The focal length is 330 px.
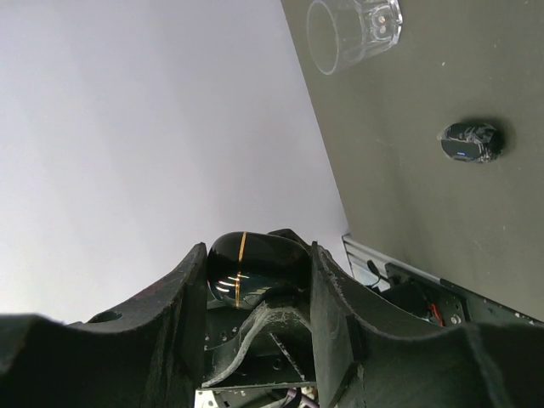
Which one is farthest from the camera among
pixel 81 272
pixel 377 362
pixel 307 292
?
pixel 81 272

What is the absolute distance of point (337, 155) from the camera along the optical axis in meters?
0.705

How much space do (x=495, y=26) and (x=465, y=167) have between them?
144mm

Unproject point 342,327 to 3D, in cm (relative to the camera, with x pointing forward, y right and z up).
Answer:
(8.2, 1.8, -3.0)

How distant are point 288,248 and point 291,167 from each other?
0.671 meters

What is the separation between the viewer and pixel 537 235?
314 mm

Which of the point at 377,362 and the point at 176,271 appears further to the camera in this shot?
the point at 176,271

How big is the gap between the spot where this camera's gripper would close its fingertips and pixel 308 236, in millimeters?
685

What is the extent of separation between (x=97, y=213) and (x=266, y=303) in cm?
70.2

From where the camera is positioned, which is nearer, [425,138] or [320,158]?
[425,138]

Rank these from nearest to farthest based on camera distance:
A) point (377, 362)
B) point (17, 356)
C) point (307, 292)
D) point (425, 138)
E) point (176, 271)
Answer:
point (17, 356)
point (377, 362)
point (176, 271)
point (307, 292)
point (425, 138)

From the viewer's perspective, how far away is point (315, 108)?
730 mm

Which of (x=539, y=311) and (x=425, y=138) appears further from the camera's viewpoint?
(x=425, y=138)

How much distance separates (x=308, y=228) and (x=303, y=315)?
693 millimetres

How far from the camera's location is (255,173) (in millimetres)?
782

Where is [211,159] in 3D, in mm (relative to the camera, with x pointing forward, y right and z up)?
(759, -138, 108)

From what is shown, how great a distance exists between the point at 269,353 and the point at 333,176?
662 millimetres

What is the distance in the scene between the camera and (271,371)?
7.73 inches

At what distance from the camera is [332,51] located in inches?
17.08

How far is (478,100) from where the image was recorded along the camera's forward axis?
325mm

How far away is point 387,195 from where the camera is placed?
562 millimetres

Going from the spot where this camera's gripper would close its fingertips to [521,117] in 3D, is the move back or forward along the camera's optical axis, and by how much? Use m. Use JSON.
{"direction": "forward", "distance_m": 0.140}

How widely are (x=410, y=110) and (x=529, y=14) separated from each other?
0.176 m

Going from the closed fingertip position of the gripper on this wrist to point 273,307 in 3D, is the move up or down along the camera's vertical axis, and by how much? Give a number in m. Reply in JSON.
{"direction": "down", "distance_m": 0.019}

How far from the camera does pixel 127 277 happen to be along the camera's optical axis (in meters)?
0.747

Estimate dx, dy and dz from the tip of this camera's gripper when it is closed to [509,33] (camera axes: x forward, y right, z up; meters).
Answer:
(0.125, 0.202, 0.164)

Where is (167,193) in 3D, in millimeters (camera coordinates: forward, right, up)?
(748, -234, 30)
